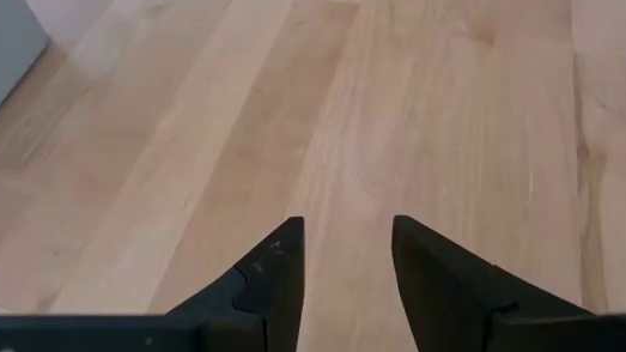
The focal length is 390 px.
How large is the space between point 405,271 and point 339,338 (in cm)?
9.1

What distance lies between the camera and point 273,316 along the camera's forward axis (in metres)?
0.067

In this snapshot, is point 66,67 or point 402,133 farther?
point 66,67

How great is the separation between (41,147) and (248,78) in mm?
132

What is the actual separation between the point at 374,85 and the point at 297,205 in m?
0.091

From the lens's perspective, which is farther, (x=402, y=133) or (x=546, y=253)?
(x=402, y=133)

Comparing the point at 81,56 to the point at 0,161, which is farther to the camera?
the point at 81,56

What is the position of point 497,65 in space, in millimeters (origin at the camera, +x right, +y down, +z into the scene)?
(114, -68, 238)

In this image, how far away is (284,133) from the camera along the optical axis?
0.225 m

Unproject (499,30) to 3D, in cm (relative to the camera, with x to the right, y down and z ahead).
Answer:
(12.3, -9.5, 25.2)

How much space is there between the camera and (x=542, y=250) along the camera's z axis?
7.14 inches

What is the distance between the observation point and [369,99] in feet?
0.762

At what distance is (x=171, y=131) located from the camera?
23.1 cm

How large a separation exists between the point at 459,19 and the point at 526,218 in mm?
145

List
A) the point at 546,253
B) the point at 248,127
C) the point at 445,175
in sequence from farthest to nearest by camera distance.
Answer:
the point at 248,127, the point at 445,175, the point at 546,253

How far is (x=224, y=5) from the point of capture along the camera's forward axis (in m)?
0.285

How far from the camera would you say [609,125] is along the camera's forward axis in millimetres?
211

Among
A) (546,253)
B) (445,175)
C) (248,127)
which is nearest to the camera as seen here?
(546,253)

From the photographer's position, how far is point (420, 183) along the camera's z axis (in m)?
0.203

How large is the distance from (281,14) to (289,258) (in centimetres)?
23.6

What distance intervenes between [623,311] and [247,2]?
0.944 ft

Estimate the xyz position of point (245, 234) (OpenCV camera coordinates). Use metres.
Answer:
(-0.034, 0.029, 0.196)

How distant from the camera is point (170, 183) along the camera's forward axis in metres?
0.214
